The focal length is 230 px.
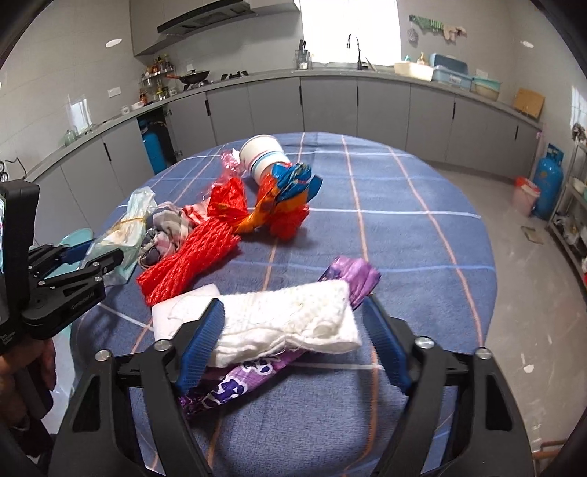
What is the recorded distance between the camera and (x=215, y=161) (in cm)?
42.4

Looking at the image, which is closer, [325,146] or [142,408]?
[142,408]

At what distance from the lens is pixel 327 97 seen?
1471mm

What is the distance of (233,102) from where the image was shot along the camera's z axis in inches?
62.68

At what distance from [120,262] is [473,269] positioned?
35.9 cm

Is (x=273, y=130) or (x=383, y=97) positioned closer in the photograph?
(x=383, y=97)

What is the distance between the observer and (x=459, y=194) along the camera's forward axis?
0.867 feet

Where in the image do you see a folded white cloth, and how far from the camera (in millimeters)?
[294,323], 112 millimeters

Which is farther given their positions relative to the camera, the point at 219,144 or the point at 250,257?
the point at 219,144

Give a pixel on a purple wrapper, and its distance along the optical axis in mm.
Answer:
(239, 385), 98 mm

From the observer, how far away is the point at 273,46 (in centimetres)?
161.5

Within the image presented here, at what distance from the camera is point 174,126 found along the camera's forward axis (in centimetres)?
177.8

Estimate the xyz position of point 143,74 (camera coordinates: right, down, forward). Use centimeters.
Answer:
(-167.9, -190.0, 163.2)

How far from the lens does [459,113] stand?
4.100ft

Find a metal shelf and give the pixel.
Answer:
[576,206]

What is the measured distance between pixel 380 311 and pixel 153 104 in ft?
7.279

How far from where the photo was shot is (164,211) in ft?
0.749

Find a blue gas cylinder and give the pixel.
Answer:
(549, 184)

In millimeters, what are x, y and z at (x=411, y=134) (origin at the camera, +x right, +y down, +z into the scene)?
(986, -872, 1514)

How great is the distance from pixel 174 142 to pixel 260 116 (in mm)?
956

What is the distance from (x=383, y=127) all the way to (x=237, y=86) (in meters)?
1.225
